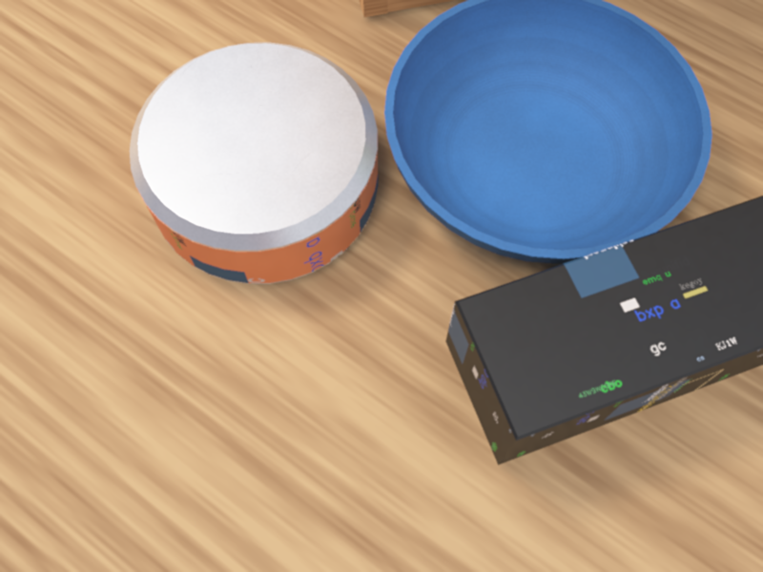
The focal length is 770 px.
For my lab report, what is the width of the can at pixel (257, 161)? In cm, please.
The can at pixel (257, 161) is roughly 8.2 cm across.

